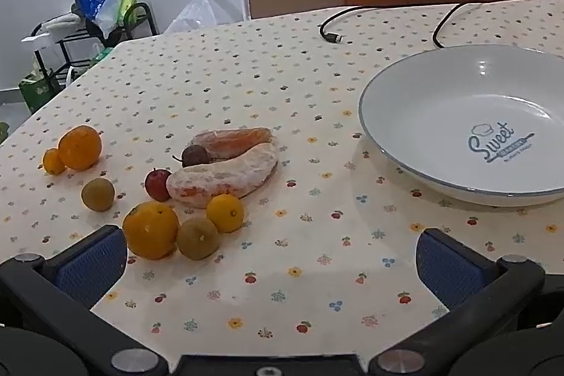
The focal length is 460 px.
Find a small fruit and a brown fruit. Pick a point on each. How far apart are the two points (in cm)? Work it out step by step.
Small fruit: pixel (197, 240), depth: about 27.3 cm
Brown fruit: pixel (99, 193), depth: about 33.6 cm
Difference in the image plane: about 9.0 cm
Depth difference = 33.6 - 27.3 = 6.3 cm
Straight-line distance = sqrt(difference in the image plane^2 + depth difference^2) = sqrt(9.0^2 + 6.3^2) = 11.0 cm
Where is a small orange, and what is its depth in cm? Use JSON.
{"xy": [79, 149], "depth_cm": 38.6}
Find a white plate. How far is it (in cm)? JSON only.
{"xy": [493, 124], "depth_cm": 33.4}
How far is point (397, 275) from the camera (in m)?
0.241
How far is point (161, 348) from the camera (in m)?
0.223
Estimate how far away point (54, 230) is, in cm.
33.0
